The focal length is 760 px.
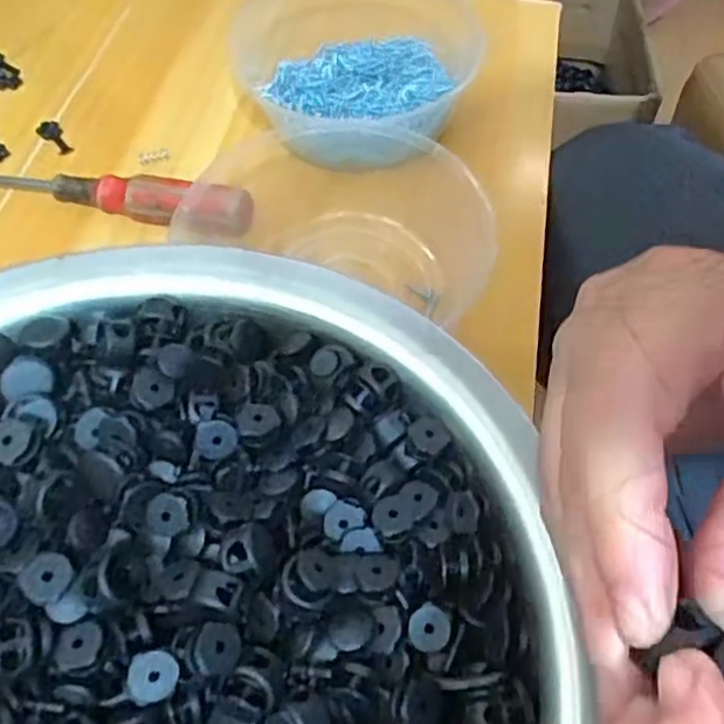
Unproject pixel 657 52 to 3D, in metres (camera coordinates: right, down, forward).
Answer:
(0.575, -0.603, 1.352)

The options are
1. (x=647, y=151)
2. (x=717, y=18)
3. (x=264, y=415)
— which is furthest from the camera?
(x=717, y=18)

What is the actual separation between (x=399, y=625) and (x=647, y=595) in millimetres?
119

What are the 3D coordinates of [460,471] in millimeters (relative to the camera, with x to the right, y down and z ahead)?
(35, 37, 263)

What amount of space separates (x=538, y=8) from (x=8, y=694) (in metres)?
0.494

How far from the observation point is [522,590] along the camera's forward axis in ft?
0.803

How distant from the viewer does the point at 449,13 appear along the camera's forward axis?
19.82 inches

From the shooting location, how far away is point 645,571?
0.457 ft

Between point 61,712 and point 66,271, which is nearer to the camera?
point 61,712

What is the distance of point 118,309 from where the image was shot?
0.986ft

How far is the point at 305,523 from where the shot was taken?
258 mm

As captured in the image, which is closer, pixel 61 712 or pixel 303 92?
pixel 61 712

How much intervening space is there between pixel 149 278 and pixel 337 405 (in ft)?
0.299

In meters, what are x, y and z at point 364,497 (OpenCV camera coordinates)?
(0.002, 0.043, 0.258)

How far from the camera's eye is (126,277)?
0.301 meters

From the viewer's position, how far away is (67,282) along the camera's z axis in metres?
0.303

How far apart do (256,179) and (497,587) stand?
29.1 centimetres

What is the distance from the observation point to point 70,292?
0.991 ft

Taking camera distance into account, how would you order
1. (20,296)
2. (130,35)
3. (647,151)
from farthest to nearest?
(130,35) → (647,151) → (20,296)

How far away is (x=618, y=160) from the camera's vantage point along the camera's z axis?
0.447 m

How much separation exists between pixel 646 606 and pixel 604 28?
3.766 feet

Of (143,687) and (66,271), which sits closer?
(143,687)

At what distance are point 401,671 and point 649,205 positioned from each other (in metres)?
0.327
